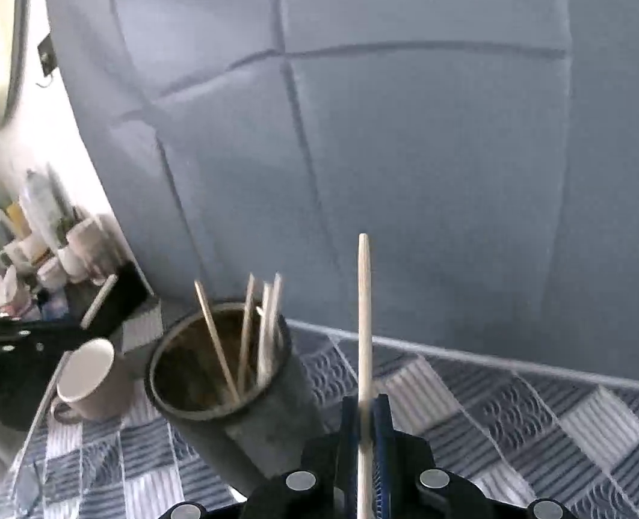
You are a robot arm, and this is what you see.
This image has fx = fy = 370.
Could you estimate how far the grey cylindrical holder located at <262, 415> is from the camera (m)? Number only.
0.205
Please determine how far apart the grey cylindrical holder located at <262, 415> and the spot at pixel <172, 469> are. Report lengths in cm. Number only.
21.6
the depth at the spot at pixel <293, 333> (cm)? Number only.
46.3
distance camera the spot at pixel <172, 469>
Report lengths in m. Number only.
0.327
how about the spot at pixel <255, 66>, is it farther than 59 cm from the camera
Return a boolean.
False
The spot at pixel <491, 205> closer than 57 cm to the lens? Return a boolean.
True
